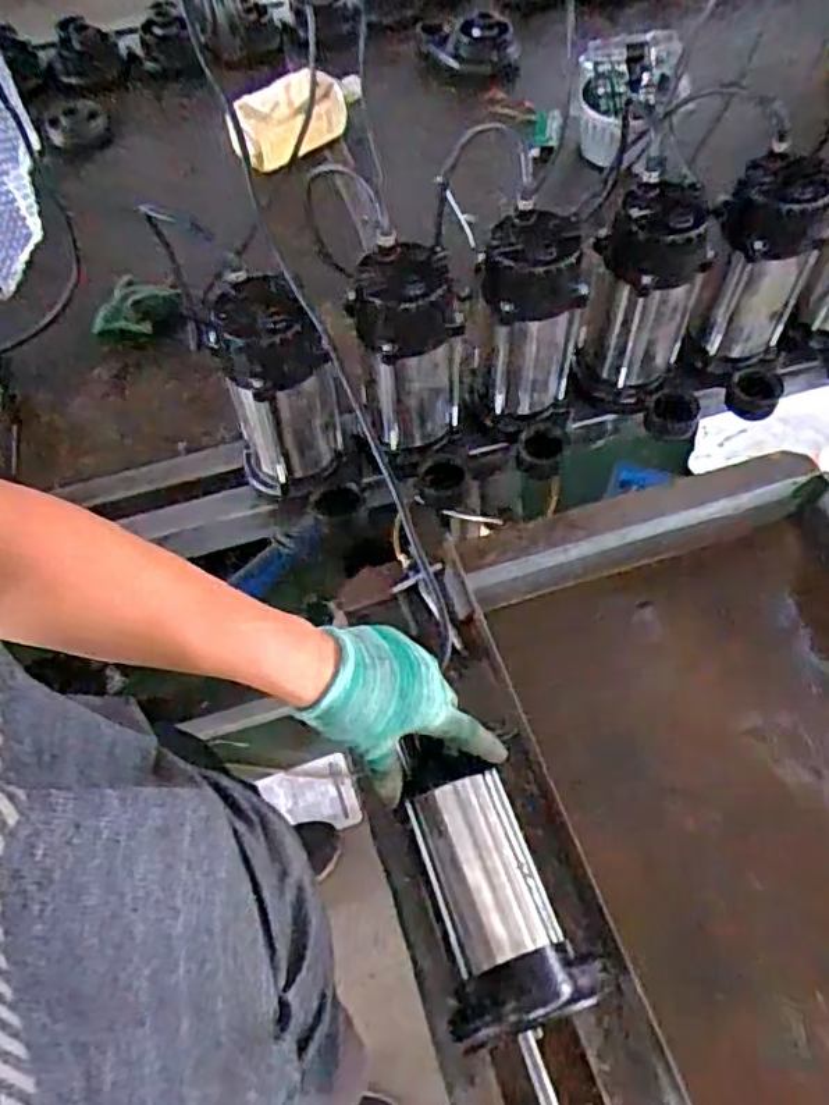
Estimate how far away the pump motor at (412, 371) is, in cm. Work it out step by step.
Endpoints: (380, 245), (425, 464)
Physical size ~ 22.5 cm
Apparent size = sqrt((425 - 380)**2 + (464 - 245)**2) = 224 px
Focal length ~ 810 px
Depth = focal length * physical size / apparent size = 810 * 22.5 / 224 = 81.4 cm
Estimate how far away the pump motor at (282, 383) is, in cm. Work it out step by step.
Endpoints: (243, 271), (310, 484)
Physical size ~ 21.8 cm
Apparent size = sqrt((310 - 243)**2 + (484 - 271)**2) = 223 px
Depth = focal length * physical size / apparent size = 810 * 21.8 / 223 = 79.2 cm
